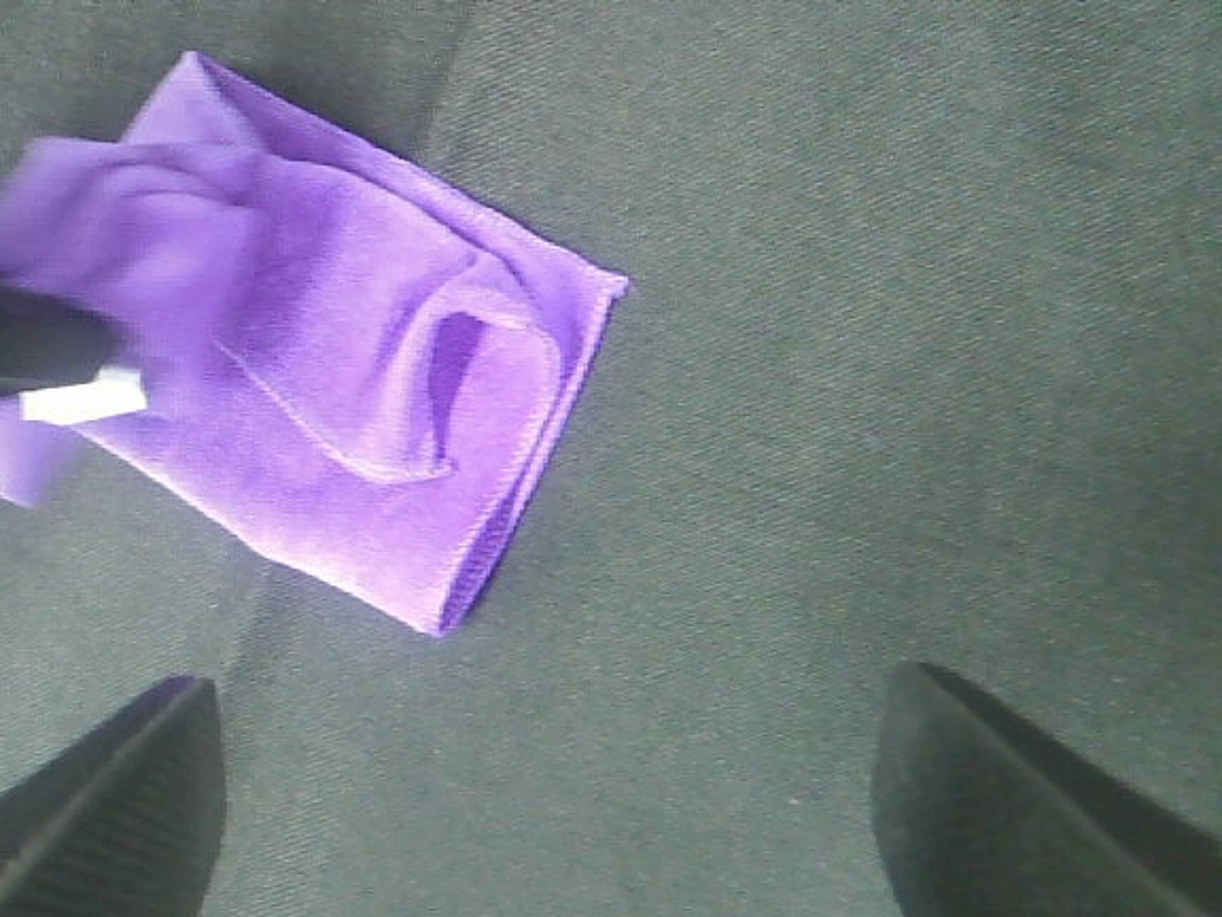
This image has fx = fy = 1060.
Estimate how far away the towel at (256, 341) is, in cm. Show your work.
Real size ~ 13.0 cm
Edge pixels: (185, 497), (351, 137)
Size in the image = sqrt((351 - 185)**2 + (497 - 137)**2) = 396 px
Depth = focal length * real size / size in the image = 1060 * 13.0 / 396 = 34.8 cm
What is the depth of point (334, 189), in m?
0.343
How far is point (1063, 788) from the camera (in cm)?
8.9
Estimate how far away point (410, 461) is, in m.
0.335
